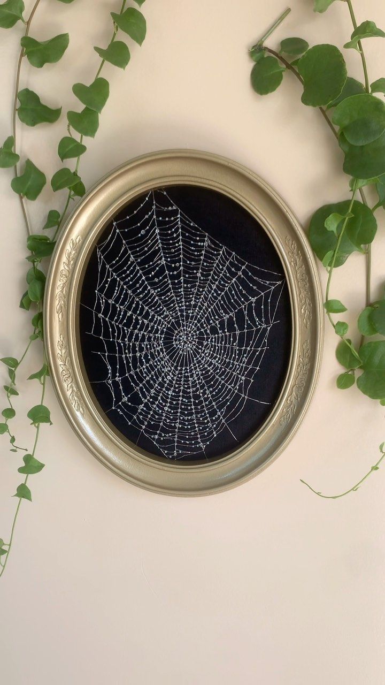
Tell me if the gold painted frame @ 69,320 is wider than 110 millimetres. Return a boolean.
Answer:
true
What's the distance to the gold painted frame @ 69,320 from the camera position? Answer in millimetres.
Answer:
~546 millimetres
